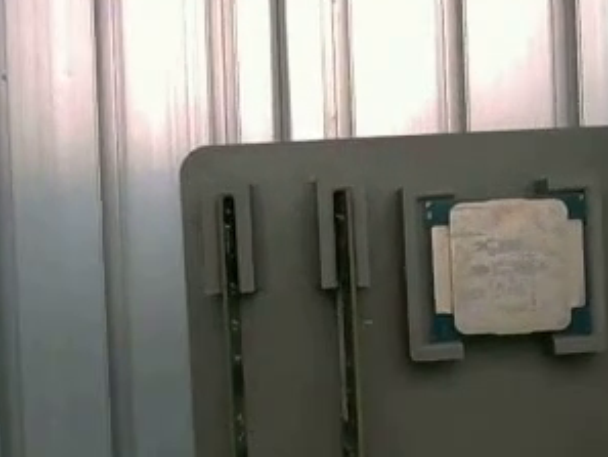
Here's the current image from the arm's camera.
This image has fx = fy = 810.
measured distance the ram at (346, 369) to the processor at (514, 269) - 6.3cm
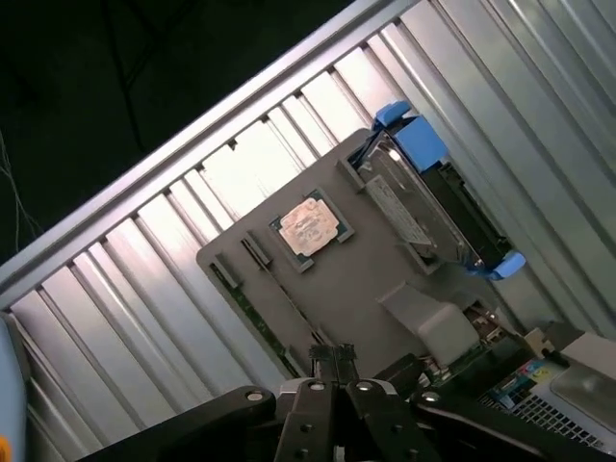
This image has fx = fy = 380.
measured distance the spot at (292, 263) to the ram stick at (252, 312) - 5.8cm
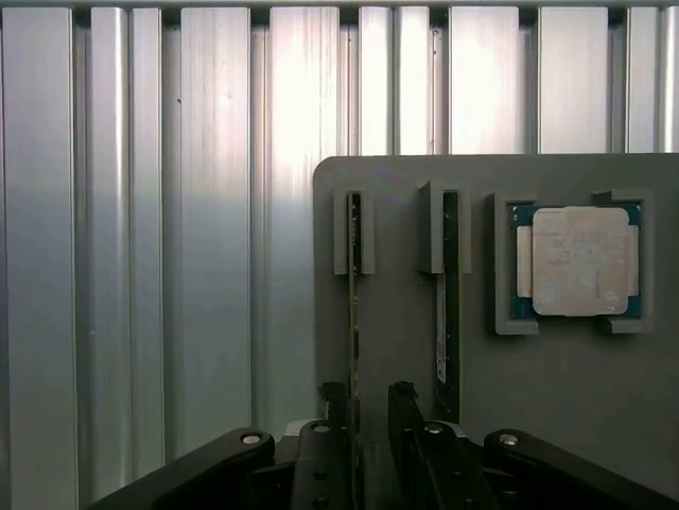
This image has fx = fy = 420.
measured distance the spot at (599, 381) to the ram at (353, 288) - 11.7cm
